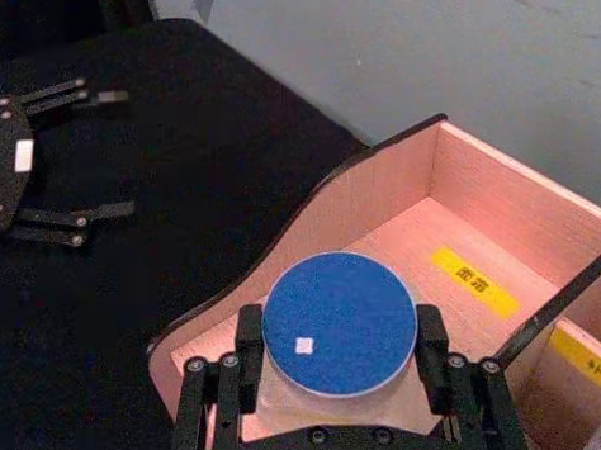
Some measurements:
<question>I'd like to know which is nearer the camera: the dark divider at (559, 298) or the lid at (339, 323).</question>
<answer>the lid</answer>
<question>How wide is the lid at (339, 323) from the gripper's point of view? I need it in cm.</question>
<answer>4 cm</answer>
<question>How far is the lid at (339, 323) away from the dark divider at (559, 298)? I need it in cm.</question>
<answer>9 cm</answer>
